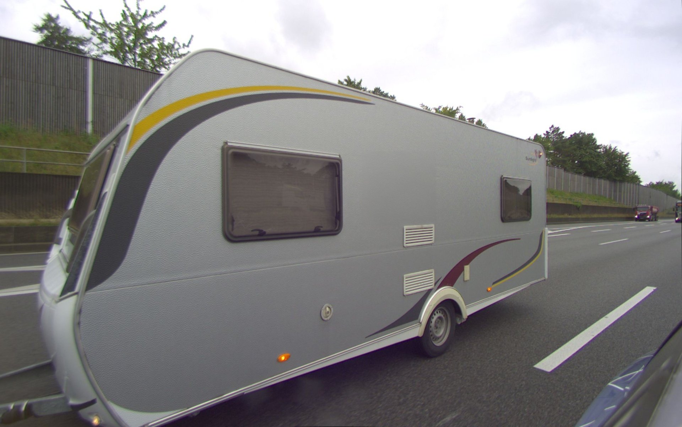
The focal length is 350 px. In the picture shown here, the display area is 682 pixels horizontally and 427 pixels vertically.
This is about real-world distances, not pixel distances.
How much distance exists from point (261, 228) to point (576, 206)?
216 feet

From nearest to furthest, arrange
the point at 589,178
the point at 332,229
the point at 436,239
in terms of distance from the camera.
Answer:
1. the point at 332,229
2. the point at 436,239
3. the point at 589,178

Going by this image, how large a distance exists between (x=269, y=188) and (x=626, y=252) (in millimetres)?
15466

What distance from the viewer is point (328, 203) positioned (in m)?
2.65

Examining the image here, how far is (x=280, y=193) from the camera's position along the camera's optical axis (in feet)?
7.64

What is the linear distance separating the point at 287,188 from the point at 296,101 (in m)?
0.57

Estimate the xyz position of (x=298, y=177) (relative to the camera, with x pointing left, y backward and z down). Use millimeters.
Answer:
(264, -2438, -214)

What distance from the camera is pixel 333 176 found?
265 centimetres

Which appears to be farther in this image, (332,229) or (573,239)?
(573,239)

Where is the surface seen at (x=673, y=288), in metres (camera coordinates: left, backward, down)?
(-6.64, -6.95, 1.49)

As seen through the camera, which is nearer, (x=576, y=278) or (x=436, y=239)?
(x=436, y=239)

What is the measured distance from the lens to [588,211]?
59.5 metres

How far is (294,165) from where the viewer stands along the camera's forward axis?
2.42 m

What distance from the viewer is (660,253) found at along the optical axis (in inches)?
507

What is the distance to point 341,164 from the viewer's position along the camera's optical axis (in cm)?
282

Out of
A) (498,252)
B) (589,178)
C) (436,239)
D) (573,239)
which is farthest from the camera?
(589,178)

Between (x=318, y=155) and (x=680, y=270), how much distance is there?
438 inches

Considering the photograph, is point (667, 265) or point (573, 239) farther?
point (573, 239)

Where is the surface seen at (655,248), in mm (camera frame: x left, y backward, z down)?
(-13134, -14512, 1547)

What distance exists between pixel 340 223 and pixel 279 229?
636mm

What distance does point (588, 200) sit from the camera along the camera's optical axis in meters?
66.8

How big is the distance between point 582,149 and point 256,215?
315 feet

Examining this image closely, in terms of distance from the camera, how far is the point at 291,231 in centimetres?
243
